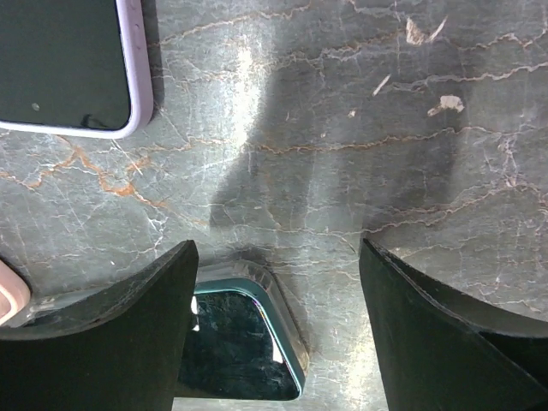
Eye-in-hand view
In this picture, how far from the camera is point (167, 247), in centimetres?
17.6 centimetres.
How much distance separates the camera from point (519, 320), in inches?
2.8 inches.
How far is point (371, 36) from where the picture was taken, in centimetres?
11.6 centimetres.
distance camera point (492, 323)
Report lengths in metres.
0.068 metres.
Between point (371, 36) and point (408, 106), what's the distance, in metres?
0.026 metres.
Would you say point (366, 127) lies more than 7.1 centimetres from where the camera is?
Yes.
